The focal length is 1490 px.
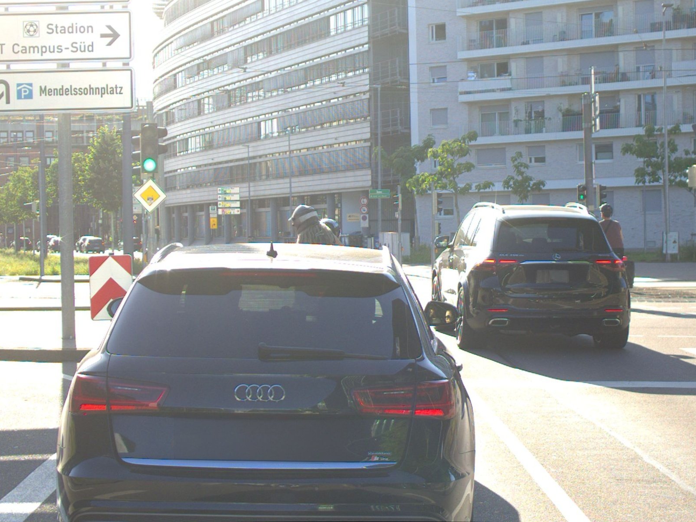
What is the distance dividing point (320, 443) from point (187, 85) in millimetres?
13126

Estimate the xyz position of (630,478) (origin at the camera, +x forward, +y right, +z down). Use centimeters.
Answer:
(924, 175, 134)

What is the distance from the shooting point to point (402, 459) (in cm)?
588

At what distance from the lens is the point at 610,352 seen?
58.6 ft

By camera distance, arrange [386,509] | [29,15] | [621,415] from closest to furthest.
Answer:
[386,509], [621,415], [29,15]

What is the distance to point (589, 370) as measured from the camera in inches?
619

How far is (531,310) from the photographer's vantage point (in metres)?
16.8

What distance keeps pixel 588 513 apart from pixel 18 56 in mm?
12350

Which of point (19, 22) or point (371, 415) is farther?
point (19, 22)

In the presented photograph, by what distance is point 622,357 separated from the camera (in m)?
17.3

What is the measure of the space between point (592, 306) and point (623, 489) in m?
8.05

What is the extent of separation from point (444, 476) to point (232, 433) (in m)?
0.85

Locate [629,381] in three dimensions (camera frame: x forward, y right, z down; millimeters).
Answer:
(14830, 2798, 1188)

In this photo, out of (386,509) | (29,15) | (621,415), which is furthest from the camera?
(29,15)

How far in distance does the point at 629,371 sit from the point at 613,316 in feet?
4.15

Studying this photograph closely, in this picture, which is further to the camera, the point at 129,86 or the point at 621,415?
the point at 129,86

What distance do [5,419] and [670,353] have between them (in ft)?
28.9

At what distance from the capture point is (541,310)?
16820mm

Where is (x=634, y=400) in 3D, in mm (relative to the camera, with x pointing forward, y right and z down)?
(13197, 2542, 1231)

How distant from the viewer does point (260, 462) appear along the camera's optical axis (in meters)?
6.00

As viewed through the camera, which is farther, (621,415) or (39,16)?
(39,16)

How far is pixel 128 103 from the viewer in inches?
728

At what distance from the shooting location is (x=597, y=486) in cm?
900
